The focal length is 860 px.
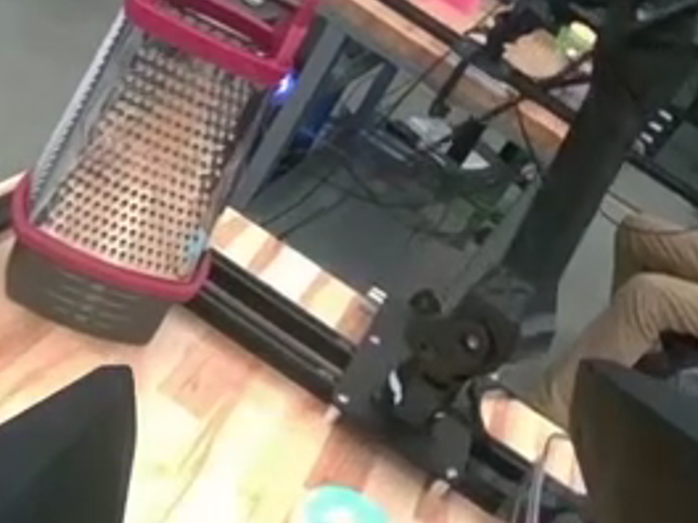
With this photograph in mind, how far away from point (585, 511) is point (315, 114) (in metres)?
2.065

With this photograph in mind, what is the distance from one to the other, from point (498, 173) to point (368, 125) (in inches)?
22.56

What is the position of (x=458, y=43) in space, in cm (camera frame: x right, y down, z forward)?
(25.2, -50.7, 200.3)

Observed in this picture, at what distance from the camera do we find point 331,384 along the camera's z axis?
2.403 ft

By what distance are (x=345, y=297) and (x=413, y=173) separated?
7.525ft

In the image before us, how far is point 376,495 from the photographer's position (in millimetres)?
680

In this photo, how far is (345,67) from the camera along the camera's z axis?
2.638m

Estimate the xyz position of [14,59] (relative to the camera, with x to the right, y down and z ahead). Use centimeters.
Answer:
(-110.0, -66.5, 272.9)

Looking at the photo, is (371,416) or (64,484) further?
(371,416)

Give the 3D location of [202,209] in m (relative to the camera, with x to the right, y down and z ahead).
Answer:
(-0.107, -0.037, 0.616)

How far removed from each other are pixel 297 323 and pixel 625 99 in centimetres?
33.8

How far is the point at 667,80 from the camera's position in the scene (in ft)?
1.891

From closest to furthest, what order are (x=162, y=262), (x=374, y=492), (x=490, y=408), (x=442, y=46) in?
(x=162, y=262) < (x=374, y=492) < (x=490, y=408) < (x=442, y=46)

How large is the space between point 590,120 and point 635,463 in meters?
0.551

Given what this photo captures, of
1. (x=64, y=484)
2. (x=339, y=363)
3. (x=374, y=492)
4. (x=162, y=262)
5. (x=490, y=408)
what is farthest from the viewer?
(x=490, y=408)

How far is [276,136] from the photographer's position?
2280 millimetres

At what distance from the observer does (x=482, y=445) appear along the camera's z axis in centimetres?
75.9

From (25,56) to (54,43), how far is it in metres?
0.195

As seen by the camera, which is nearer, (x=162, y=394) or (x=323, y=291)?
(x=162, y=394)

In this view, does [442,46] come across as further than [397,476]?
Yes

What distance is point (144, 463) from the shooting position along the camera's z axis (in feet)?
1.905

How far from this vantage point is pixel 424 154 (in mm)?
3202

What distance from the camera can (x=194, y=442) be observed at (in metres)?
0.622
